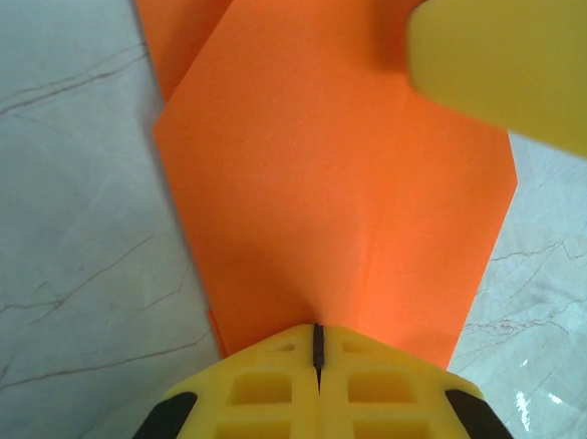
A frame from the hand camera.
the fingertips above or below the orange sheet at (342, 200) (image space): Below.
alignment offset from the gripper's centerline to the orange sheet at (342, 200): Right by 0.01 metres, up by 0.03 metres.
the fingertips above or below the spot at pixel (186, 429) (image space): Above.
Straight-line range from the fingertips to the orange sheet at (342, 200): 0.04 metres.
